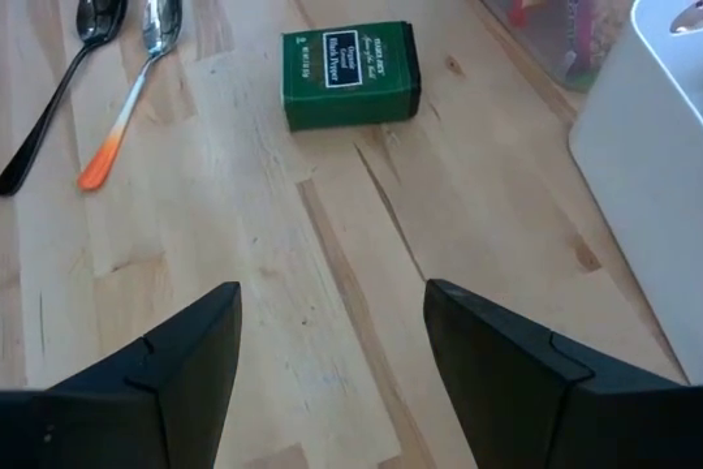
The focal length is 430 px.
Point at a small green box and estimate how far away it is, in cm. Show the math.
Pixel: (352, 71)
Edge pixels: (283, 81), (418, 69)
Size in the image = sqrt((418 - 283)**2 + (81 - 69)**2) = 136 px
Physical size ~ 7.9 cm
Depth = focal length * physical size / size in the image = 430 * 7.9 / 136 = 25.0 cm
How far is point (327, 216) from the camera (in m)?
0.247
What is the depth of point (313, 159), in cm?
26.4
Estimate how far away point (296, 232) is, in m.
0.246
